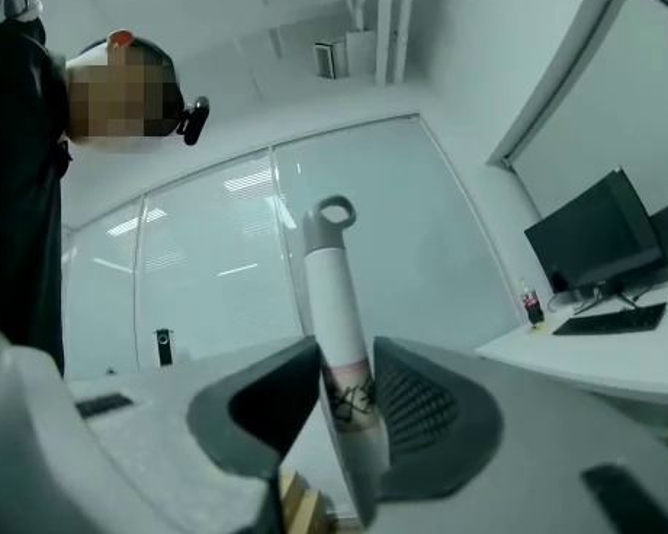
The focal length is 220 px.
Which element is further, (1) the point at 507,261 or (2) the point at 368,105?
(2) the point at 368,105

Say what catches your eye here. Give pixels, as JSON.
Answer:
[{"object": "handle", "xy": [320, 225]}]

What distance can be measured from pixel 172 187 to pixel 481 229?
220.3 cm

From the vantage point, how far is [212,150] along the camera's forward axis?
4.794ft

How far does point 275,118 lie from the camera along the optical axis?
1.46 m

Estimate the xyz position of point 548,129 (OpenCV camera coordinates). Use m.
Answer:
(1.141, -0.697, 0.711)

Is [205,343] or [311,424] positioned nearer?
[311,424]

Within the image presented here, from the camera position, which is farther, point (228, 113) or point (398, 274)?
point (228, 113)

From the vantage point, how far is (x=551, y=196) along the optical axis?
0.88 meters

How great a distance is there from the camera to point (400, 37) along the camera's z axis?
3.385 feet

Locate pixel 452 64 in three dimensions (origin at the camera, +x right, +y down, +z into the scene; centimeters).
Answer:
(82.3, -141.8, 102.4)

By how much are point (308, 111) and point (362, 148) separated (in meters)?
0.58

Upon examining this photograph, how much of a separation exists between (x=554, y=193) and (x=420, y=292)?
98.2 centimetres

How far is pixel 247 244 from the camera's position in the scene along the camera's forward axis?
4.166ft

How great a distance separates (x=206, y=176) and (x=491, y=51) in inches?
79.90

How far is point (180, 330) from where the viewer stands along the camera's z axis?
120.6 cm

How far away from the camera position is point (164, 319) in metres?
1.23

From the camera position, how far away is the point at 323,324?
103 mm
